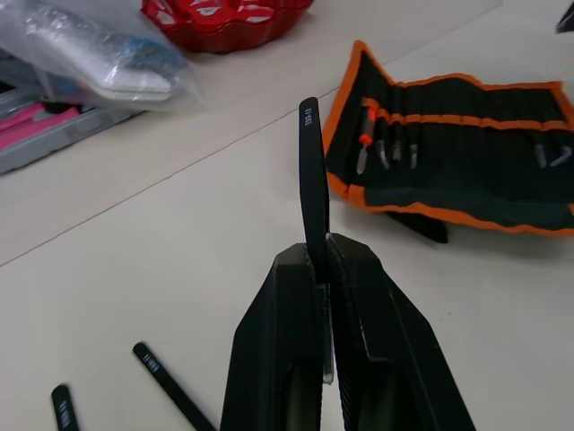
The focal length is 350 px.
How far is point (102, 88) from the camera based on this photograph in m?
0.300

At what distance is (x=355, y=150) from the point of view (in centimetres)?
26.9

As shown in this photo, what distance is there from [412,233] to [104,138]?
0.999 feet

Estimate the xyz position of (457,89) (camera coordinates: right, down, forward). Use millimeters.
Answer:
(157, -113, 319)

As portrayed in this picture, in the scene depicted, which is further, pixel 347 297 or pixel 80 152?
pixel 80 152

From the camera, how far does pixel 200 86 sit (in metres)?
0.399

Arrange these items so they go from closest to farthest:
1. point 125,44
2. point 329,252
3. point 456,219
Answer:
point 329,252, point 456,219, point 125,44

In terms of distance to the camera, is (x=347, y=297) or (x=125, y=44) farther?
(x=125, y=44)

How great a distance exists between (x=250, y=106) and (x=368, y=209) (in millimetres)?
189

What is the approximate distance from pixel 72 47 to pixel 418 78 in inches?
12.71

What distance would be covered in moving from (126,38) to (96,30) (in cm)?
2.6

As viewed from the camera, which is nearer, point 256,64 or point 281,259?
point 281,259

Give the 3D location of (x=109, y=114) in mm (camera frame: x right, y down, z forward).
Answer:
(-171, -96, 341)

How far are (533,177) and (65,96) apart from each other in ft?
1.256

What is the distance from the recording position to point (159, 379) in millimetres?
186

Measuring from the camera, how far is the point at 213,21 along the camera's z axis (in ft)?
1.321

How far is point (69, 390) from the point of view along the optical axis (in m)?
0.187

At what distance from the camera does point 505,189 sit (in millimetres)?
243

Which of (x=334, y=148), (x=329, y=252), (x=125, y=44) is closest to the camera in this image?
(x=329, y=252)

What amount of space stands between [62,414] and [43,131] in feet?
0.846

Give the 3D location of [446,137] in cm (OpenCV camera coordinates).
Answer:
(12.9, -6.1, 28.2)

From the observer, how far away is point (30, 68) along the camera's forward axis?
303mm

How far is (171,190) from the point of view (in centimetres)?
28.8
